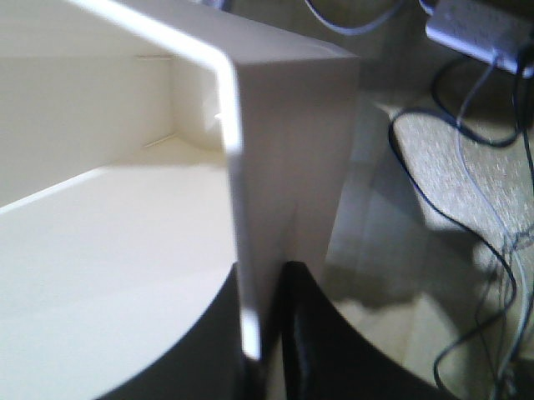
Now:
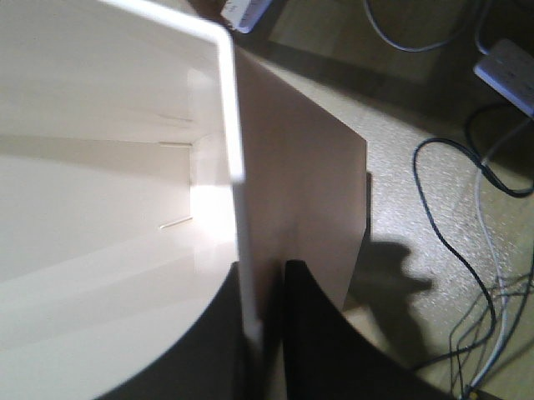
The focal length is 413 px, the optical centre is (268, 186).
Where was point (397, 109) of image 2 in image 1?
[360, 91]
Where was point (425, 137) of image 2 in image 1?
[394, 111]
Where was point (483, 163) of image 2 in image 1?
[458, 122]
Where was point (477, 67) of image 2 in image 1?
[428, 28]
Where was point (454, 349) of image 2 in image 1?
[478, 320]
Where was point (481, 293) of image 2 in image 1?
[492, 256]
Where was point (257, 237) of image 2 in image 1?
moved
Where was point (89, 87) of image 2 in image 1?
out of view
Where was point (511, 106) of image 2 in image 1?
[472, 58]
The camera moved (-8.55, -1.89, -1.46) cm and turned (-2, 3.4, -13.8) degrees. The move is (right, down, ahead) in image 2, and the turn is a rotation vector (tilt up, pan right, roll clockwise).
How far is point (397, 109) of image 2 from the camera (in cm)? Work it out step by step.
Same point in image 1: (360, 91)
Lens distortion: small
Corrected for the turn = (360, 91) rotated by (2, -3.4, 13.8) degrees = (357, 99)
Parallax in x = 357 - 397 = -40 px
Pixels from centre = 357 - 268 = 89 px
Depth = (focal length * move right - pixels from centre * move ahead) / parallax = (413 * (-8.55) - 89 * (-1.46)) / (-40) = (-3531.15 - (-129.94)) / (-40) = -3401.21 / (-40) = 85.0 cm
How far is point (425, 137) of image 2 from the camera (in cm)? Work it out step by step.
Same point in image 1: (394, 111)
Lens distortion: small
Corrected for the turn = (394, 111) rotated by (2, -3.4, 13.8) degrees = (384, 127)
Parallax in x = 384 - 425 = -41 px
Pixels from centre = 384 - 268 = 116 px
Depth = (focal length * move right - pixels from centre * move ahead) / parallax = (413 * (-8.55) - 116 * (-1.46)) / (-41) = (-3531.15 - (-169.36)) / (-41) = -3361.79 / (-41) = 82.0 cm
